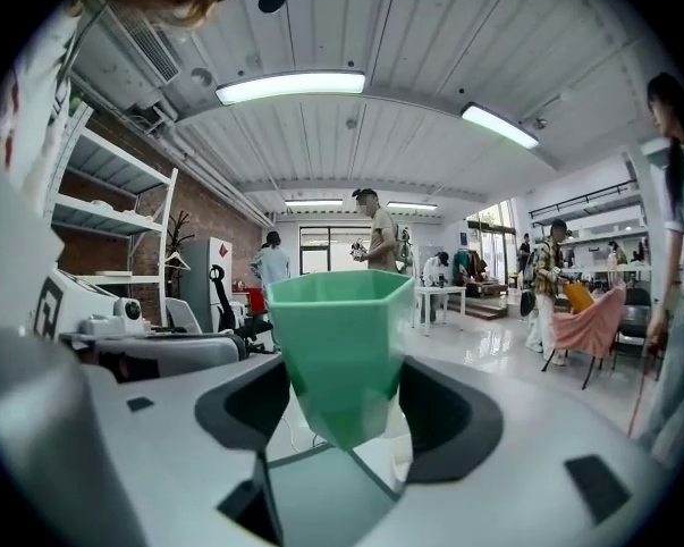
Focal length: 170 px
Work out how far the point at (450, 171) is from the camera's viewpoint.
About 266.8 cm

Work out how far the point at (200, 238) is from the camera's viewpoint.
About 229.8 cm

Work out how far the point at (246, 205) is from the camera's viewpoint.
About 328.1 cm

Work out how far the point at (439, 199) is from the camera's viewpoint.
About 362.8 cm

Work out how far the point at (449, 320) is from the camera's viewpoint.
About 334.3 cm

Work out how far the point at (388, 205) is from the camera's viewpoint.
About 357.7 cm

